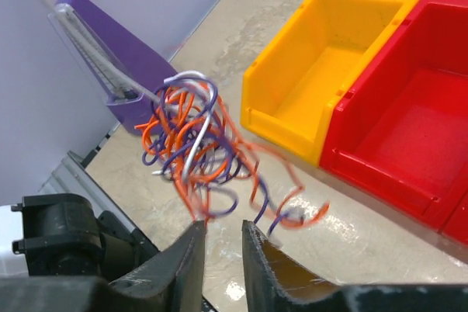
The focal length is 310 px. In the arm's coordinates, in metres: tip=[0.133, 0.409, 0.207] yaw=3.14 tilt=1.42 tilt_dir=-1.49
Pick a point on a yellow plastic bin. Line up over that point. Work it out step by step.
Yellow plastic bin: pixel (298, 79)
Where the gripper would land: (316, 295)
Gap right in the picture ≈ 0.022 m (as if seen from straight overhead; perspective puts the point's pixel left of the landing spot)
Gap up in the picture ≈ 0.269 m
Picture right, in the arm's axes = (cos(yaw), sin(yaw)) = (cos(3.14), sin(3.14)) = (-1.000, 0.002)
Picture up, in the arm's axes = (-sin(yaw), cos(yaw)) = (-0.002, -1.000)
Move = gap right · picture right + gap up · picture up = 0.022 · (-1.000, 0.002) + 0.269 · (-0.002, -1.000) = (-0.023, -0.269) m
Goal = tip + move = (0.133, 0.409) + (-0.023, -0.269) = (0.110, 0.140) m
Distance to move = √((-0.023)² + (-0.269)²) = 0.270 m
Already lined up (within 0.02 m)? 0.270 ≥ 0.02, so no
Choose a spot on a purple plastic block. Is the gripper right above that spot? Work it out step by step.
Purple plastic block: pixel (144, 65)
Where the gripper would land: (316, 295)
Gap right in the picture ≈ -0.175 m
Gap up in the picture ≈ 0.319 m
Picture right, in the arm's axes = (cos(yaw), sin(yaw)) = (cos(3.14), sin(3.14)) = (-1.000, 0.002)
Picture up, in the arm's axes = (-sin(yaw), cos(yaw)) = (-0.002, -1.000)
Move = gap right · picture right + gap up · picture up = -0.175 · (-1.000, 0.002) + 0.319 · (-0.002, -1.000) = (0.174, -0.319) m
Goal = tip + move = (0.133, 0.409) + (0.174, -0.319) = (0.307, 0.090) m
Distance to move = √(0.174² + (-0.319)²) = 0.363 m
Lined up (within 0.02 m)? 0.363 ≥ 0.02, so no
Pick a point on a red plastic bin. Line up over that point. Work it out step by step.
Red plastic bin: pixel (396, 141)
Where the gripper would land: (316, 295)
Gap right in the picture ≈ 0.107 m
Gap up in the picture ≈ 0.144 m
Picture right, in the arm's axes = (cos(yaw), sin(yaw)) = (cos(3.14), sin(3.14)) = (-1.000, 0.002)
Picture up, in the arm's axes = (-sin(yaw), cos(yaw)) = (-0.002, -1.000)
Move = gap right · picture right + gap up · picture up = 0.107 · (-1.000, 0.002) + 0.144 · (-0.002, -1.000) = (-0.107, -0.144) m
Goal = tip + move = (0.133, 0.409) + (-0.107, -0.144) = (0.026, 0.265) m
Distance to move = √((-0.107)² + (-0.144)²) = 0.179 m
Already lined up (within 0.02 m)? 0.179 ≥ 0.02, so no
